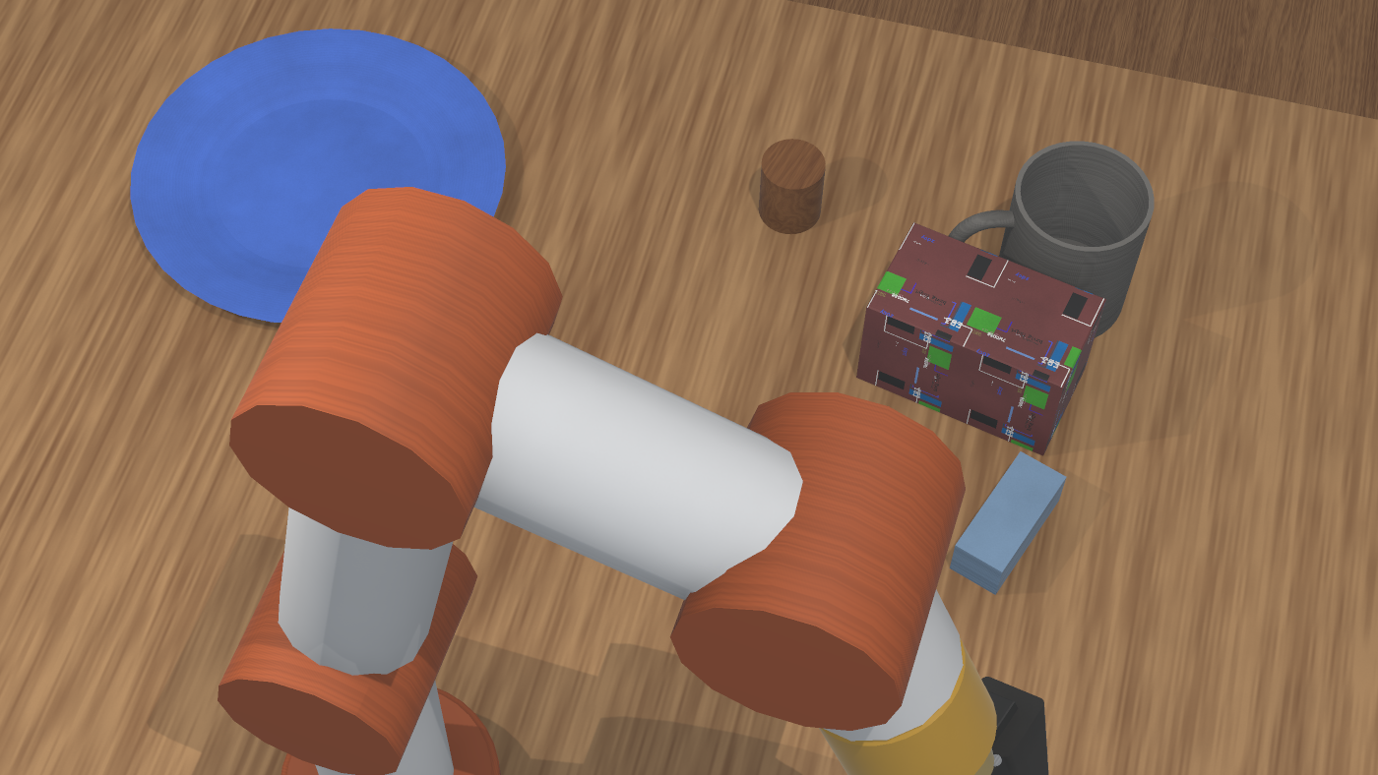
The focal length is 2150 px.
<question>How wide is the block located at (1007, 522) from the gripper's point of view?</question>
<answer>About 0.1 ft.</answer>
<question>For a two-finger grasp, how wide is the box located at (977, 337)?</question>
<answer>My estimate is 0.4 ft.</answer>
<question>is the cylinder over 0.2 ft wide</question>
<answer>No.</answer>
<question>I'd like to know the distance between the cylinder located at (791, 186) and the block located at (1007, 522).</question>
<answer>~0.8 ft</answer>
